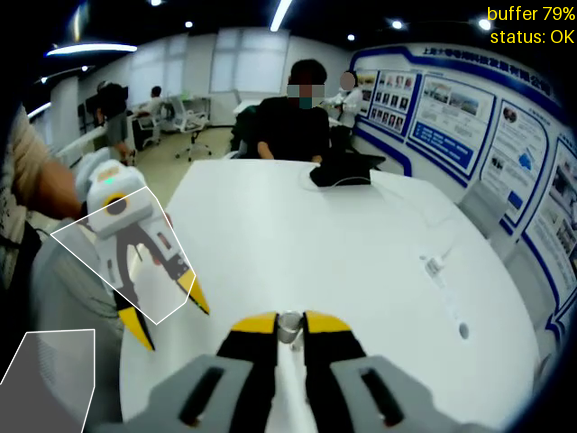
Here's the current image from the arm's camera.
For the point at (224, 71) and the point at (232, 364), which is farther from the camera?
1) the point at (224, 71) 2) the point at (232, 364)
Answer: 1)
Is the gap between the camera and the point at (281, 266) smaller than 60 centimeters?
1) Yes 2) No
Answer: 1)
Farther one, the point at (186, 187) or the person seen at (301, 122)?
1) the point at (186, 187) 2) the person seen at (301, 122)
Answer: 2)
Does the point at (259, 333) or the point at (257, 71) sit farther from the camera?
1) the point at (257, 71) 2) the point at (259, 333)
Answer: 1)
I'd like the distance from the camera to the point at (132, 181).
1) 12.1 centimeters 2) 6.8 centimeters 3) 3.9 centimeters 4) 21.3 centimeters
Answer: 1)
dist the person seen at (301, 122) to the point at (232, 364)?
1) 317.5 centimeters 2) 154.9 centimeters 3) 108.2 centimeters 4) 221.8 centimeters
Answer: 3)
